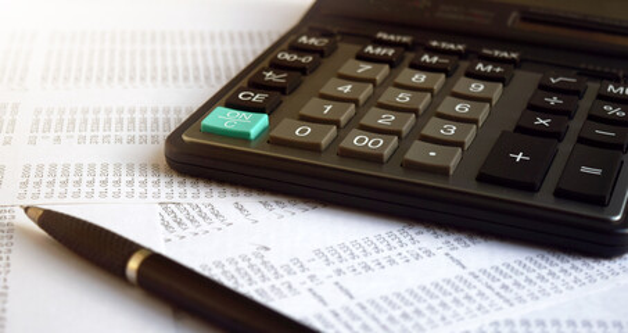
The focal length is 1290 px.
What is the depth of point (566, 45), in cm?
33.0
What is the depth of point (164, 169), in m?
0.295
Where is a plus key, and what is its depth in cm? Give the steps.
Location: (519, 161)
Opposite edges: (478, 174), (555, 150)
Size in pixels = sqrt((555 - 478)^2 + (174 - 150)^2) = 81 px
Real size: about 1.7 cm
Depth = focal length * real size / size in pixels = 1290 * 1.7 / 81 = 27.1 cm
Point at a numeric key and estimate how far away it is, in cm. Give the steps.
Location: (302, 135)
Opposite edges: (271, 133), (334, 136)
Size in pixels = sqrt((334 - 271)^2 + (136 - 133)^2) = 63 px
Real size: about 1.4 cm
Depth = focal length * real size / size in pixels = 1290 * 1.4 / 63 = 28.7 cm
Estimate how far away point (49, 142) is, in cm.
30.8
